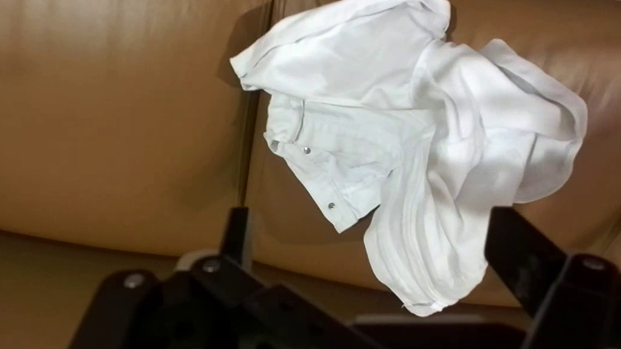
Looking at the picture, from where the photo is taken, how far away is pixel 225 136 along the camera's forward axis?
0.612 metres

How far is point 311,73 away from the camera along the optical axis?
472 millimetres

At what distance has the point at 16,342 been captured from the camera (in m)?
0.584

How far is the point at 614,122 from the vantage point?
23.33 inches

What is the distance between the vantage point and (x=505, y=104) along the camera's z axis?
0.386m

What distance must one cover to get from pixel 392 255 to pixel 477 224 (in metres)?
0.103

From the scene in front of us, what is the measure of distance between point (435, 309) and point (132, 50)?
47.1cm

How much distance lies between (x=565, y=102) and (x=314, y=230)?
0.394 meters

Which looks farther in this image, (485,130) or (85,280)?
(85,280)

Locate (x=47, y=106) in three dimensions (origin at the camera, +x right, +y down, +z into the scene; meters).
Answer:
(-0.353, -0.092, 0.571)

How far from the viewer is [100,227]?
2.267 ft

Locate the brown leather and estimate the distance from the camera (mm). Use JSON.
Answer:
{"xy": [85, 115], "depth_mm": 579}

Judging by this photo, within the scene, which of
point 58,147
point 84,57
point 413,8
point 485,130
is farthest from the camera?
point 58,147

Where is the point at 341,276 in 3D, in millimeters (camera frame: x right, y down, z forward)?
(52, 175, 747)

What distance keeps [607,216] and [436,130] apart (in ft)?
1.452

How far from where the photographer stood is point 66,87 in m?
0.559

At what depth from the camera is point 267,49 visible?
490 mm

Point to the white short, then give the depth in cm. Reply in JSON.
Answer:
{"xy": [441, 108], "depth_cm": 38.4}

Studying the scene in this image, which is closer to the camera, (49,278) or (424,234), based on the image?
(424,234)
